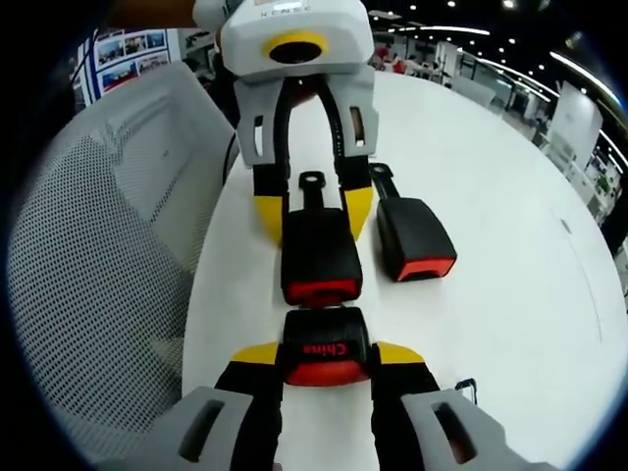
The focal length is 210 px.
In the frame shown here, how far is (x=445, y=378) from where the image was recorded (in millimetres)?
109

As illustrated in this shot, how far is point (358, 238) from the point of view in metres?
0.186

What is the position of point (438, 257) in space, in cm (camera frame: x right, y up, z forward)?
(8.8, -1.1, 13.7)

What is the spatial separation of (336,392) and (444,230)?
0.489 feet

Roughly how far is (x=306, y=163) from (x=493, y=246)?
255mm

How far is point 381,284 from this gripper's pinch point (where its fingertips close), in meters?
0.063

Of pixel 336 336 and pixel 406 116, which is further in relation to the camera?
pixel 406 116

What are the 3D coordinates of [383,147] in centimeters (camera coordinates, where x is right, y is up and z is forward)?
(9.9, 14.9, 29.1)

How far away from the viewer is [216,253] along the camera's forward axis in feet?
0.582

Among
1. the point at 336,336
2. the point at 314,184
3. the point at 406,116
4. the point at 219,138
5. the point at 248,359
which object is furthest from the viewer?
the point at 406,116

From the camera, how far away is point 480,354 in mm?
114

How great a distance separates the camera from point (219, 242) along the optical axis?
18.5 cm

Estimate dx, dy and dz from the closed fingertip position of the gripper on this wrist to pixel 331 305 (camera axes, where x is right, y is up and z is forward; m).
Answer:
(0.004, 0.020, 0.011)

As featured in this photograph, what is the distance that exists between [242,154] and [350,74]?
95 mm

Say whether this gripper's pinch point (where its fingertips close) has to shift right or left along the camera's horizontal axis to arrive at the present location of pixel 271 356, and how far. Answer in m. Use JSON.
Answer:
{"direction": "left", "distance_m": 0.027}

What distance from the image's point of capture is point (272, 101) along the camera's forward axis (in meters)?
0.115

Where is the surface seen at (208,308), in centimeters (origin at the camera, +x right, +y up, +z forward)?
(-9.0, -5.3, 14.6)

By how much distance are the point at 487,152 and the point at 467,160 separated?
0.128 metres

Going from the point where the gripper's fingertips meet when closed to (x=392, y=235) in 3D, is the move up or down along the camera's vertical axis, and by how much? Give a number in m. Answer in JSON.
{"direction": "up", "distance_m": 0.067}

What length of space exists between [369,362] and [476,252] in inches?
6.48

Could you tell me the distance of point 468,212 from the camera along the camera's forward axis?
0.208 meters

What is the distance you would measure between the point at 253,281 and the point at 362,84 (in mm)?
170

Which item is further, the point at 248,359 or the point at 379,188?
the point at 379,188

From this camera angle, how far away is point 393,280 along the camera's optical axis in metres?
0.161

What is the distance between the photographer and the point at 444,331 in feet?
0.432

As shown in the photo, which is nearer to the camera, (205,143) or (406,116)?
(205,143)

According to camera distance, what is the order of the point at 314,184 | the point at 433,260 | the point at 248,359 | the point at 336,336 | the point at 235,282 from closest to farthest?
the point at 248,359
the point at 336,336
the point at 433,260
the point at 235,282
the point at 314,184
